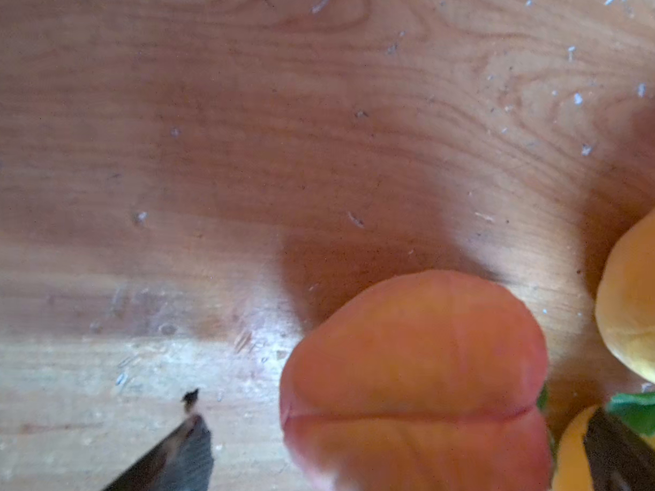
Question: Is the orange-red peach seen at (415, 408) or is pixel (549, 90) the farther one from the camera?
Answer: Pixel (549, 90).

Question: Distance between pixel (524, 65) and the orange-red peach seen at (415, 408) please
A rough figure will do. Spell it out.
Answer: Ten centimetres.

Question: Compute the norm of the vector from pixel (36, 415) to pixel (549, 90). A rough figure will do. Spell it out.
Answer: Nineteen centimetres.

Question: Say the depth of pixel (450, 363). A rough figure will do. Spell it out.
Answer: Seven centimetres.

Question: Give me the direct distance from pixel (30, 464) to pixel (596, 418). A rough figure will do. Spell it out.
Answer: Sixteen centimetres.

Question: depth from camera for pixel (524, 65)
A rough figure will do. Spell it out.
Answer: Eleven centimetres.

